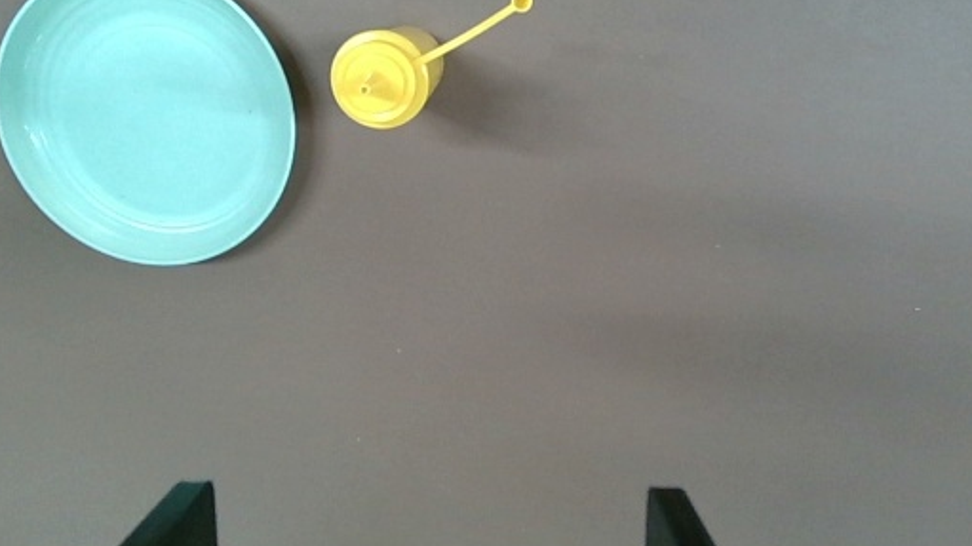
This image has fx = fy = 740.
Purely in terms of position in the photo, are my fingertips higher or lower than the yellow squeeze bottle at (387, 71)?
lower
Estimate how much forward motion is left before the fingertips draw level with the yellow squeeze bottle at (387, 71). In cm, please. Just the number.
19.9
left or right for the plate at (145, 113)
left
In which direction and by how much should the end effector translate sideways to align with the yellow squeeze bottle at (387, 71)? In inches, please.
1.3 to the left
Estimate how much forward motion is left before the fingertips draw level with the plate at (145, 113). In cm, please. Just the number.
35.0
